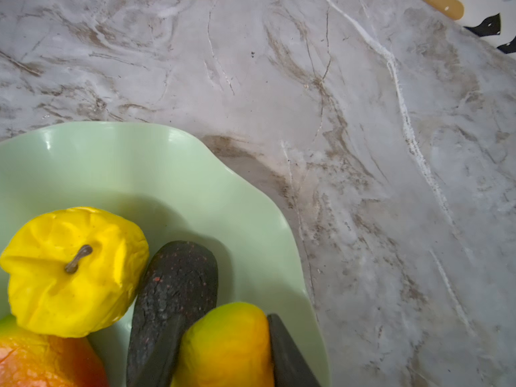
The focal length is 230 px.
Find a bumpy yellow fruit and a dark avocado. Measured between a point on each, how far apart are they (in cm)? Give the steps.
Bumpy yellow fruit: at (75, 257), depth ≈ 10.6 cm
Dark avocado: at (180, 280), depth ≈ 12.6 cm
Difference in the image plane ≈ 4.8 cm
Depth difference = 12.6 - 10.6 = 2.0 cm
Straight-line distance = √(difference in the image plane² + depth difference²) = √(4.8² + 2.0²) = 5.2 cm
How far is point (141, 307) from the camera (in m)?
0.118
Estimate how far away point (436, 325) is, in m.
0.182
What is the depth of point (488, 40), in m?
0.303
